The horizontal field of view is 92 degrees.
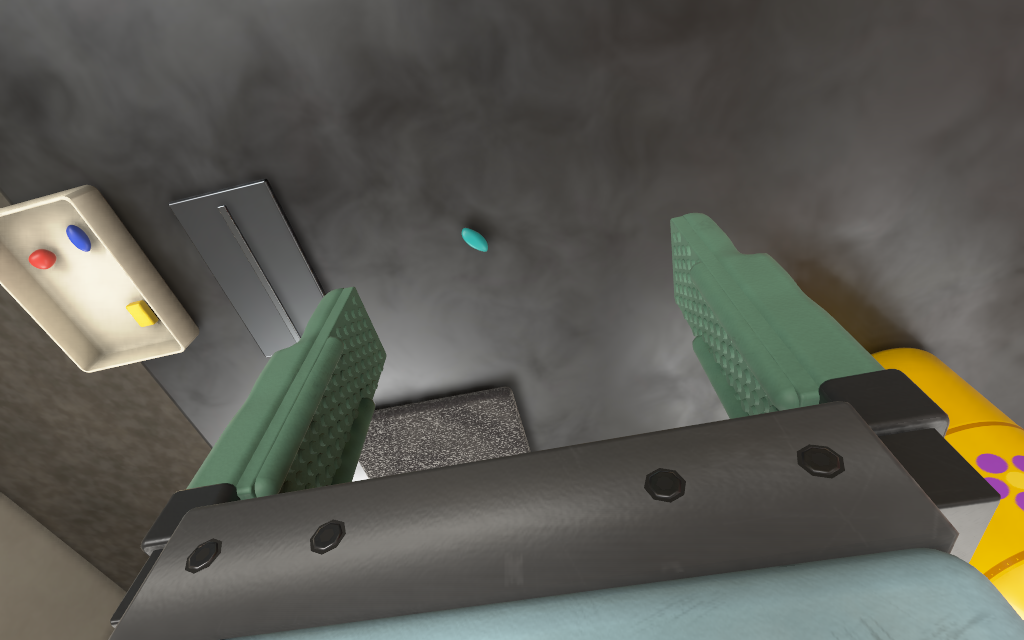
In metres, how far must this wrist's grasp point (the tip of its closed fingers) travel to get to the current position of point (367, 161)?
0.255

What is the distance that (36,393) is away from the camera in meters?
1.496

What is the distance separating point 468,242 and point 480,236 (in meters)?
0.011

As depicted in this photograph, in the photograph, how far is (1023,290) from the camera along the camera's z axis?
16.77 inches

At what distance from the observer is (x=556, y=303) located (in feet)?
1.402

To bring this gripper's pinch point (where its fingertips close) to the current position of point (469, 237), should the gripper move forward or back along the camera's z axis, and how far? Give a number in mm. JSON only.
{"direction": "forward", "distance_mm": 229}

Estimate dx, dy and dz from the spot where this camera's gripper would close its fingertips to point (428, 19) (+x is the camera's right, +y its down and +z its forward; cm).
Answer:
(-5.4, -18.1, 15.7)

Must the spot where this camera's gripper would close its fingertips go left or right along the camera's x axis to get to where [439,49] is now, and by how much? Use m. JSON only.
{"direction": "left", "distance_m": 0.048}

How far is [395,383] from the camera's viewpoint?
0.475 metres

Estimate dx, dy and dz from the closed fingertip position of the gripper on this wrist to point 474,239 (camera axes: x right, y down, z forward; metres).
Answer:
(-0.031, -0.054, 0.229)

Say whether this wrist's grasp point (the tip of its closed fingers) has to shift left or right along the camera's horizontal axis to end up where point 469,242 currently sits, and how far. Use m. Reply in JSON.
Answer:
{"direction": "left", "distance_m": 0.034}

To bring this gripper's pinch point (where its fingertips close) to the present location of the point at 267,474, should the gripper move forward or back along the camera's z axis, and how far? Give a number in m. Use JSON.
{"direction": "back", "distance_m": 0.061}

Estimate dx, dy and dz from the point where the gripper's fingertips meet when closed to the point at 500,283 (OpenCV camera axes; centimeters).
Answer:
(-1.1, -2.2, 26.2)

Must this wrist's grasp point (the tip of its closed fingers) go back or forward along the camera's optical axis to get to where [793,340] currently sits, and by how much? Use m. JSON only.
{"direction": "back", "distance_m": 0.066}

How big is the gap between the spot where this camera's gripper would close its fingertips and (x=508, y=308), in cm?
27.6

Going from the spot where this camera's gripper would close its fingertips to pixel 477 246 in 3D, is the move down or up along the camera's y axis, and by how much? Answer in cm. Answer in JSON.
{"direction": "up", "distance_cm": 4.9}

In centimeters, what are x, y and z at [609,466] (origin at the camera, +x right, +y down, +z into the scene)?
(1.2, 1.9, 6.3)

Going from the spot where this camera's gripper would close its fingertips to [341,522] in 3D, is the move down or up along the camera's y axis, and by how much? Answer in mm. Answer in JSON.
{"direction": "down", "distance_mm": 35}

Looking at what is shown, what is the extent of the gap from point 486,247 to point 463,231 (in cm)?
2.2
